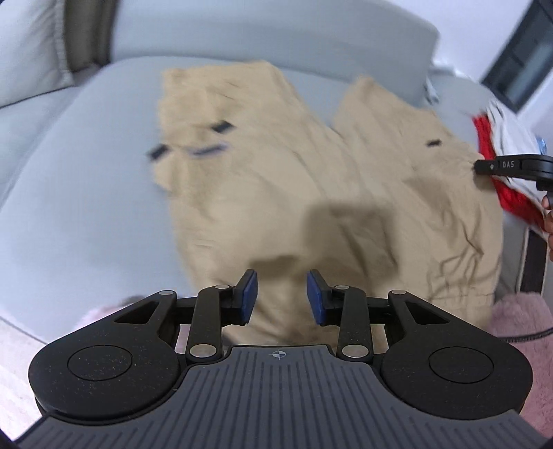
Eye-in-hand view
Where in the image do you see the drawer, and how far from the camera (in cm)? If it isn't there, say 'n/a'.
n/a

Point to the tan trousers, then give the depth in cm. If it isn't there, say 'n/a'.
(277, 180), 30 cm

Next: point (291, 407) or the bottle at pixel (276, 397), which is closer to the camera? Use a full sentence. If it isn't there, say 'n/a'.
n/a

